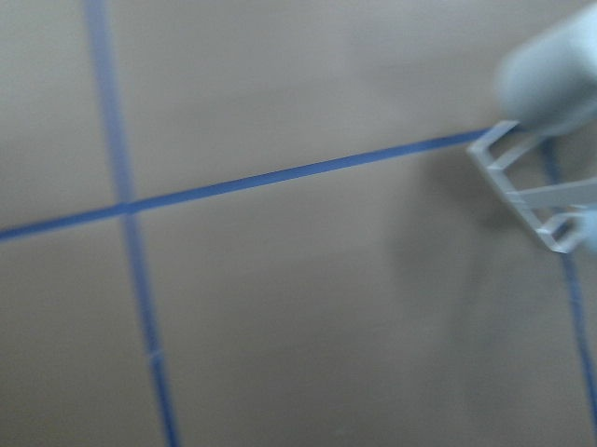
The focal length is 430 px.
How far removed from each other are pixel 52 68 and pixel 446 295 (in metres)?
0.412

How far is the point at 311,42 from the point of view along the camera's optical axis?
15.67 inches

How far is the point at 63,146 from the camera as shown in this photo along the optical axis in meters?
0.382

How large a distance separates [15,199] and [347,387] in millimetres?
341

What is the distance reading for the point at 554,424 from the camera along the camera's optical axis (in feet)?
1.369

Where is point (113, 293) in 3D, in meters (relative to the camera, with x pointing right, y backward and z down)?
(-0.165, -0.385, 0.061)

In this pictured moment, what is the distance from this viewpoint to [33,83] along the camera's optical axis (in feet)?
1.245

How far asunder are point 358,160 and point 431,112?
0.083m

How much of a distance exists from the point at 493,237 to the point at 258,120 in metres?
0.247

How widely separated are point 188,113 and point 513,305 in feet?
1.159

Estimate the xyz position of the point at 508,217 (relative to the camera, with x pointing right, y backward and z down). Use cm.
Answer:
(20.0, -41.2, -0.8)

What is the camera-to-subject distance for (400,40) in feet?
1.328

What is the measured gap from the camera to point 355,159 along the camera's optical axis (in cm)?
40.2

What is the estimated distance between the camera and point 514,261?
0.414 m

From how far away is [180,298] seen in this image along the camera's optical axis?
15.32 inches

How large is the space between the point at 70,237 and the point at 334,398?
0.278 meters

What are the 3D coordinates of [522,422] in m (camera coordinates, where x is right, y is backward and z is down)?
(0.216, -0.415, 0.190)

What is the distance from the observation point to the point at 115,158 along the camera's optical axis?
38.5 centimetres

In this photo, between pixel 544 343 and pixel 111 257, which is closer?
pixel 111 257

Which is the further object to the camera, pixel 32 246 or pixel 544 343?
pixel 544 343
